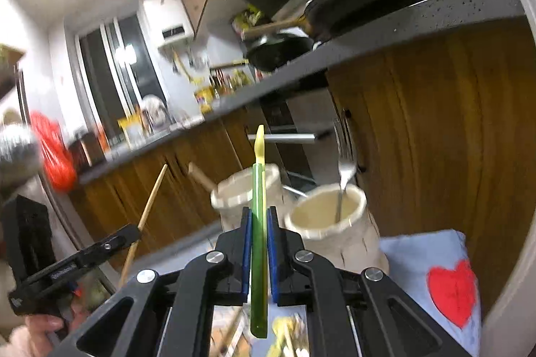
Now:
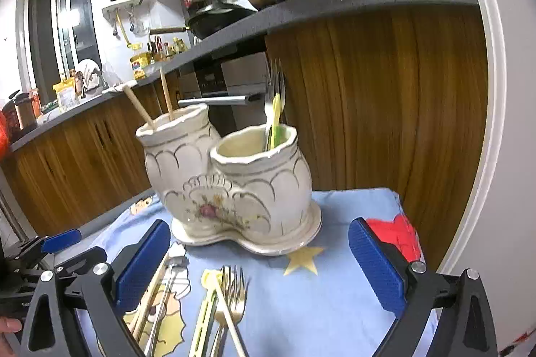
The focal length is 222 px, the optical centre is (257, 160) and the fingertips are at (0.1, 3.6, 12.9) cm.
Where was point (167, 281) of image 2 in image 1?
[242, 328]
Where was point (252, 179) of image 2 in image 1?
[324, 250]
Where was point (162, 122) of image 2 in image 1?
[233, 190]
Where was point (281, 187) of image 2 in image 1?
[350, 255]
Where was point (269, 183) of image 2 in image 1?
[340, 254]
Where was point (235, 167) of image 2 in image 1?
[308, 242]
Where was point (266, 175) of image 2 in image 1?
[337, 248]
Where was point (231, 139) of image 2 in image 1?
[304, 204]
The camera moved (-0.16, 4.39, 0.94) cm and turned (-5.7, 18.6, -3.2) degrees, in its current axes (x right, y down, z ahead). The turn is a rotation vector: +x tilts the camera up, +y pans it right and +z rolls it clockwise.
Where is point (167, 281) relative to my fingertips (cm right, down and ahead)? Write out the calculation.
In image 1: (242, 328)
Lens distortion: too large to triangulate
Depth by eye: about 20.9 cm
Right of the camera: about -10.1 cm
Down from the camera: about 13.7 cm
Offset = (right, down, depth) - fingertips = (-10.1, 13.7, 20.9) - (0.1, 3.6, 12.9) = (-10.2, 10.1, 8.0) cm
Would the fingertips close on that exact spot? no
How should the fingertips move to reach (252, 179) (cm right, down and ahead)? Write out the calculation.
In image 1: (324, 250)
Lens distortion: too large to triangulate
Depth by eye: about 17.4 cm
Right of the camera = (x - centre x) * depth / focal length = (252 - 257) * 17.4 / 222 = -0.4 cm
Down from the camera = (y - centre y) * depth / focal length = (179 - 160) * 17.4 / 222 = 1.5 cm
Offset = (right, down, depth) - fingertips = (-0.4, 1.5, 17.4) - (0.1, 3.6, 12.9) = (-0.5, -2.1, 4.5) cm
Would the fingertips close on that exact spot? no
